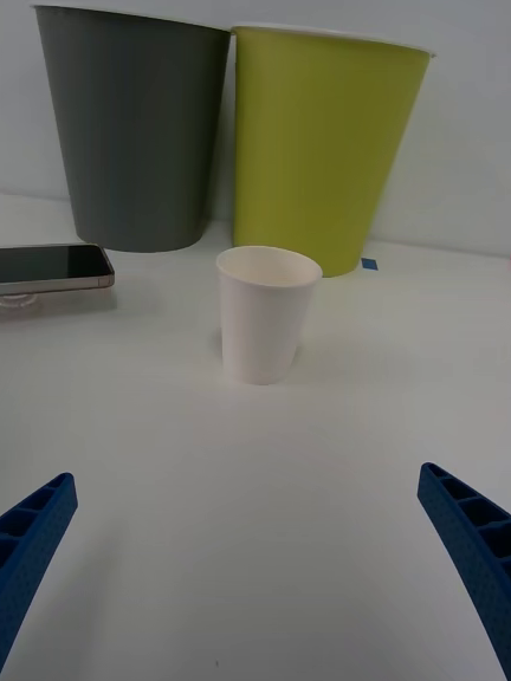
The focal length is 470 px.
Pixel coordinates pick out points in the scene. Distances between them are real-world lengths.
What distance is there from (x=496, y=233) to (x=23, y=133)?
26.65 inches

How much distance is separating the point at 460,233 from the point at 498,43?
0.747 ft

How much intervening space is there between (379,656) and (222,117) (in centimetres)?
57.9

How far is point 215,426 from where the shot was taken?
294 millimetres

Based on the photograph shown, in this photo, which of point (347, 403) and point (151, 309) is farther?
point (151, 309)

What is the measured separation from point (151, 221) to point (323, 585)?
421 millimetres

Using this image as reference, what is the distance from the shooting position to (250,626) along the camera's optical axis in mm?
189

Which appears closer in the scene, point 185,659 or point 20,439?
point 185,659

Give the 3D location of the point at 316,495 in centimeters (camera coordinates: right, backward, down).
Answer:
(3.3, -25.4, 8.6)

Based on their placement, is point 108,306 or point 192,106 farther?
point 192,106

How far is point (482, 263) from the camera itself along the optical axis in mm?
644

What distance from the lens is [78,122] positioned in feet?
1.52

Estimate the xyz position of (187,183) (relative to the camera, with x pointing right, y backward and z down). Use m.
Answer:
(-0.076, -0.520, -0.176)

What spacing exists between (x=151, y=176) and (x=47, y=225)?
18.0 centimetres

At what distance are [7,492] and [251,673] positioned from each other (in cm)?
14.7

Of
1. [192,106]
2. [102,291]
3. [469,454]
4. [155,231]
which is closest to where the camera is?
[469,454]

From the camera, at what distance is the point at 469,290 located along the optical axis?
0.55 meters

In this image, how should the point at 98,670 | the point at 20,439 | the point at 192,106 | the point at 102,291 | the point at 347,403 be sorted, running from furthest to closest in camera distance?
1. the point at 192,106
2. the point at 102,291
3. the point at 347,403
4. the point at 20,439
5. the point at 98,670

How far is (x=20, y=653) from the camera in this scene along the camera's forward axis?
171 mm

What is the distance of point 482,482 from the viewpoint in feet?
0.91

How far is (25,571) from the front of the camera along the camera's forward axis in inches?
4.35

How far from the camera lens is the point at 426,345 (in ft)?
1.37

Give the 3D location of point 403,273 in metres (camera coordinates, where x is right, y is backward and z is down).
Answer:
(0.182, -0.573, -0.082)
